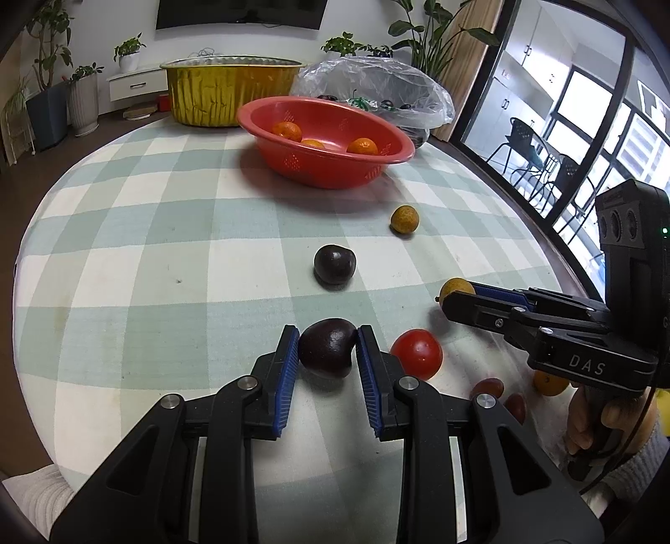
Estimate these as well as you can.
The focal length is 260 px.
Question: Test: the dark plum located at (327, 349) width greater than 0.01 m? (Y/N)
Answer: Y

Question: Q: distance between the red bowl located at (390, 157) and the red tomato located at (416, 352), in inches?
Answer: Just about 6.6 in.

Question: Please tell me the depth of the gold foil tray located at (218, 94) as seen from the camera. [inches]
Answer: I'd say 10.5 in.

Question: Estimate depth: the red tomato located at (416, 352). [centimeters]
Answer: Close to 12.8 cm.

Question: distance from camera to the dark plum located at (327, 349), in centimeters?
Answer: 11.0 cm, roughly.

